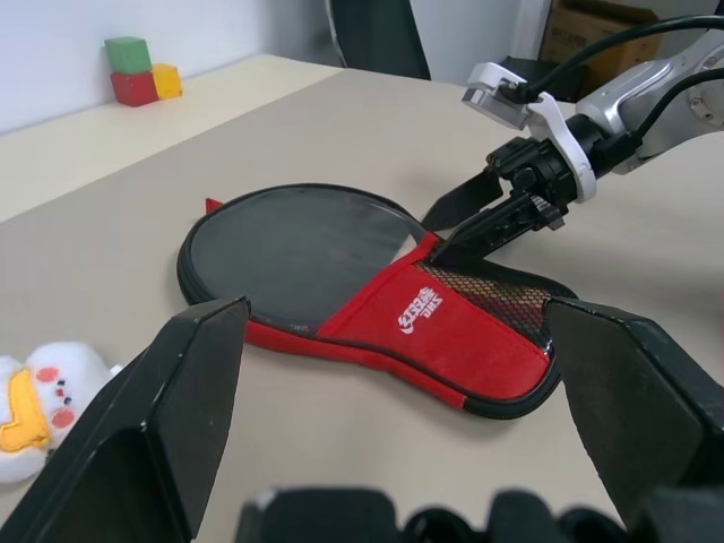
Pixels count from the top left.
1. Could you estimate how far the table tennis paddle at (x=301, y=249) is from the camera? Roughly is fine.
about 35 centimeters
2. How far is the point at (x=612, y=485) from me, looking through this camera? Roughly is fine.
about 8 centimeters
3. Distance, the point at (x=524, y=94) to the table tennis paddle at (x=301, y=249)? Roughly is fine.
about 19 centimeters
4. How far is the point at (x=365, y=242) from me, looking through this camera? Roughly is fine.
about 36 centimeters
5. what is distance of the point at (x=524, y=94) to the camera
Roughly is fine.
about 29 centimeters
6. The point at (x=358, y=313) is less than 60 centimeters from camera, true? Reply YES or NO.
YES
